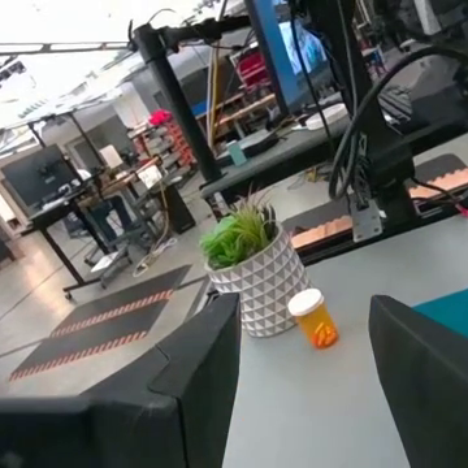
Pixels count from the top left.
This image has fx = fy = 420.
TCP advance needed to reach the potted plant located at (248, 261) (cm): 41.6
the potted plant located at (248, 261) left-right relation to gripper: left
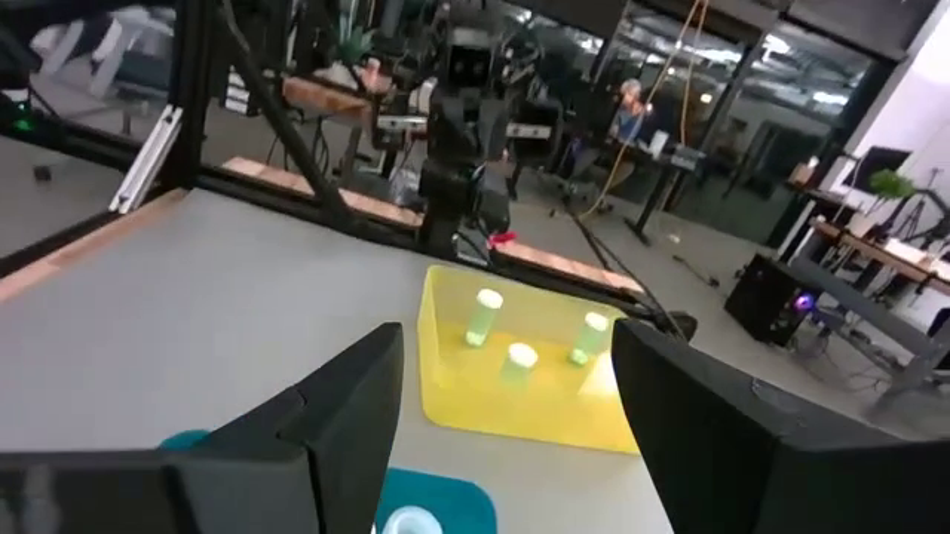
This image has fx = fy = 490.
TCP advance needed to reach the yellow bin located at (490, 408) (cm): 24.6
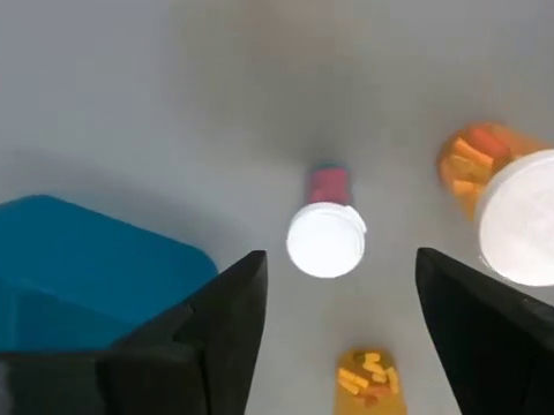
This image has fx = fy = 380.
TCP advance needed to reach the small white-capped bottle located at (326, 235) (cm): 2.1
